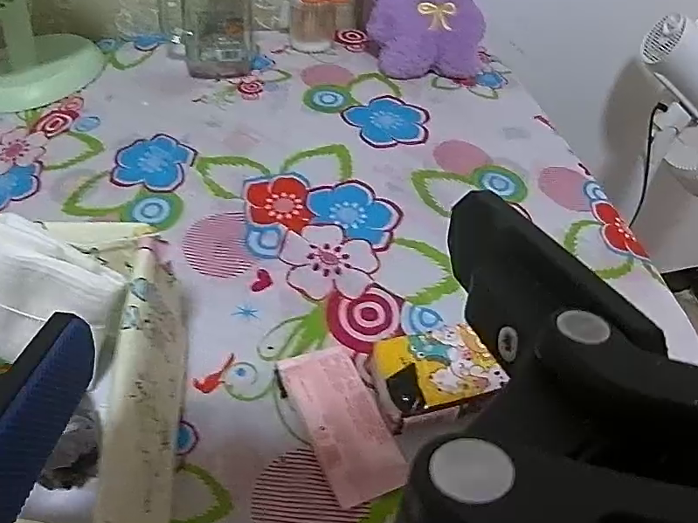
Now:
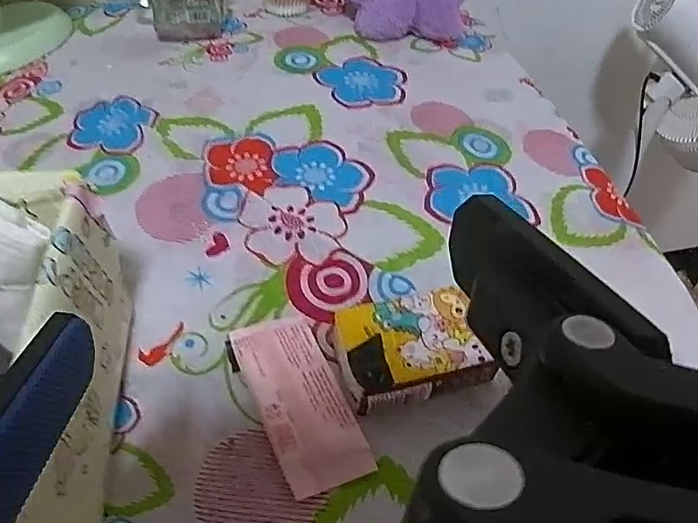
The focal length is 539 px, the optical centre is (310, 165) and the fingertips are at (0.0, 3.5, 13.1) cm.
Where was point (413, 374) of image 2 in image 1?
[443, 398]
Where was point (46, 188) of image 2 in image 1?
[118, 238]
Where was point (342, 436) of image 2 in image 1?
[381, 453]
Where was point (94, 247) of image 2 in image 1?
[163, 291]
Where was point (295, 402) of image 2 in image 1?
[340, 424]
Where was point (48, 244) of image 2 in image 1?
[127, 291]
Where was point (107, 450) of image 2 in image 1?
[171, 470]
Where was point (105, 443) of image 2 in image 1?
[170, 464]
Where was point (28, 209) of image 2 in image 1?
[99, 256]
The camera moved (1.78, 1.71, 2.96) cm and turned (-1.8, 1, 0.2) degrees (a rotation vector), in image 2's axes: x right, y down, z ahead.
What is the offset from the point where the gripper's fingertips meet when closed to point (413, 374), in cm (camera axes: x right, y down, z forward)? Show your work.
Match in image 1: (443, 398)
Lens distortion: too large to triangulate
Estimated depth ≈ 22.8 cm
Right of the camera ≈ 4.6 cm
Down from the camera ≈ 9.5 cm
From the fingertips = (right, down, depth) − fingertips = (4.6, 9.5, 22.8) − (0.0, 3.5, 13.1) = (4.6, 6.0, 9.7) cm
Between the fingers? no
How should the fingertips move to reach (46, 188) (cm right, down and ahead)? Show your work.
Match in image 1: (118, 238)
Lens distortion: too large to triangulate
Estimated depth ≈ 20.6 cm
Right of the camera ≈ -11.1 cm
Down from the camera ≈ 1.0 cm
From the fingertips = (right, down, depth) − fingertips = (-11.1, 1.0, 20.6) − (0.0, 3.5, 13.1) = (-11.1, -2.5, 7.5) cm
Between the fingers? no
